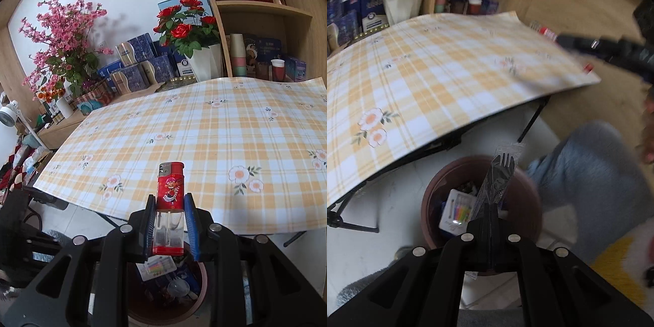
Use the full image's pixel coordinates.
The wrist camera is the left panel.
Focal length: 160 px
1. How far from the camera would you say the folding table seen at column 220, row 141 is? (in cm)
32.5 centimetres
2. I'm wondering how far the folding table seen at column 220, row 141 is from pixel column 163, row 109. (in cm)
26.1 centimetres
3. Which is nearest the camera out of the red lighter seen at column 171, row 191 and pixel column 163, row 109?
the red lighter seen at column 171, row 191
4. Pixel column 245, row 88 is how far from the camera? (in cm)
46.2 centimetres
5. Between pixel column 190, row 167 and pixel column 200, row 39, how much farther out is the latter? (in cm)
13.7 centimetres
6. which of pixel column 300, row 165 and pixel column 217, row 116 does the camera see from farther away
pixel column 217, row 116
